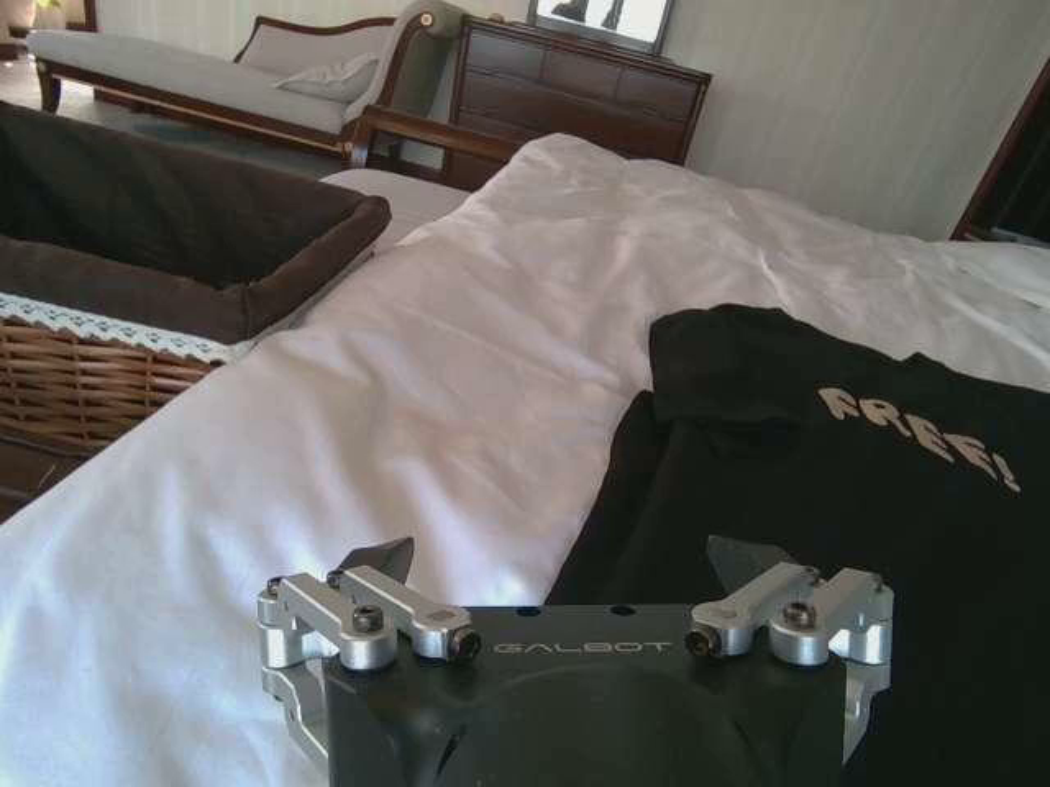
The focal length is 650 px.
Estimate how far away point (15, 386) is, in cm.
43.2
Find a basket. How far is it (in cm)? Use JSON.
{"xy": [74, 392], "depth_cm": 43.1}
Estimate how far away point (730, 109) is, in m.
3.231
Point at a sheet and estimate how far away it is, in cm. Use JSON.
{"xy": [443, 405], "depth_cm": 39.1}
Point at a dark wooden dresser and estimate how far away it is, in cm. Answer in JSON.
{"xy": [530, 82], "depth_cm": 288.2}
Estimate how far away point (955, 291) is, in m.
1.141
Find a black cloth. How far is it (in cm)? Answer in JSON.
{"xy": [778, 433], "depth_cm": 44.7}
